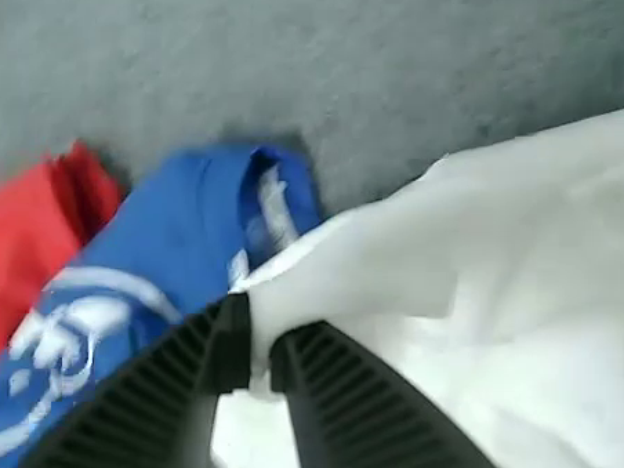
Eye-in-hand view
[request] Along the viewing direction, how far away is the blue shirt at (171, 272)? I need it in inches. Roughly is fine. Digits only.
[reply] 12
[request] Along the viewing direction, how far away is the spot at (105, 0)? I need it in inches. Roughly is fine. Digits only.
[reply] 16
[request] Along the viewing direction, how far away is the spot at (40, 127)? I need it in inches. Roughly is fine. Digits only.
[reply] 16
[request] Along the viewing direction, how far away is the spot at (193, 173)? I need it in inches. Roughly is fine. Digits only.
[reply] 12
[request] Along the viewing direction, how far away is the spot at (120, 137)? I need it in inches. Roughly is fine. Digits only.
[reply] 15
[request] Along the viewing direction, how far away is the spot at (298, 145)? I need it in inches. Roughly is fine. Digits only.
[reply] 13
